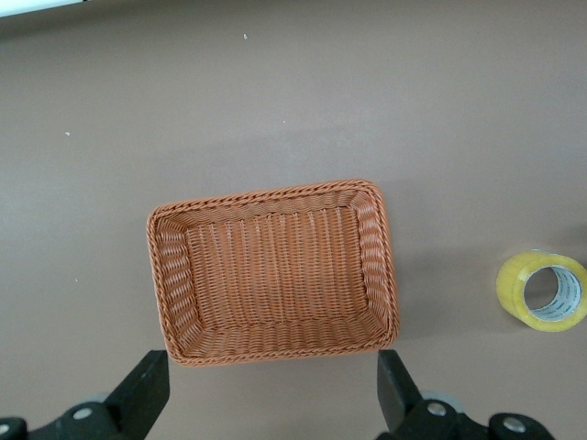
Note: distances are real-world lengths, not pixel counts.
Measure the spot at (181,383) to the spot at (95,236), straight line.
28.1 cm
How much distance separates the camera from the spot at (453,201)?
53.4 cm
What's the distance to the spot at (566,339) from the camera position?
54.2 cm
Tell me how far into the scene the spot at (95,236) sits, measured from the camera.
57.9 cm
Determine whether the spot at (181,383) is located at a distance greater than 28 cm from the camera. Return a boolean.
true
From this vantage point, how far off is the spot at (556,158)?
51.8 cm
Range to the spot at (371,412)?
56.5 cm
In this picture, how far from the camera is the spot at (231,259)?
55.6 cm
